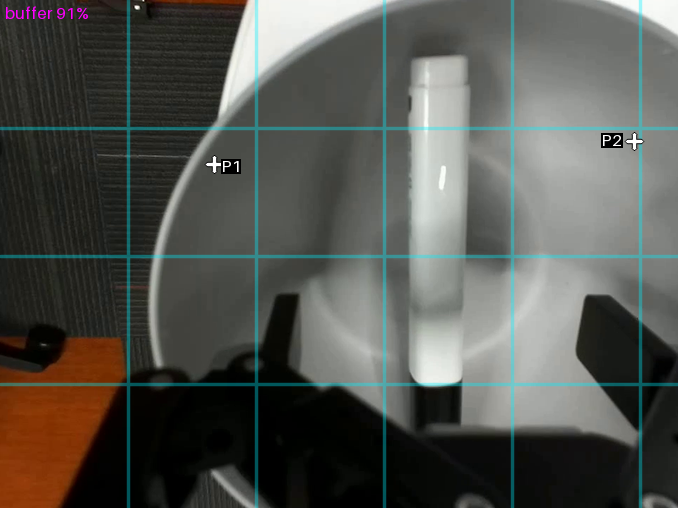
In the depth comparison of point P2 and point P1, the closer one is point P1.
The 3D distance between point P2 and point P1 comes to 12.7cm.
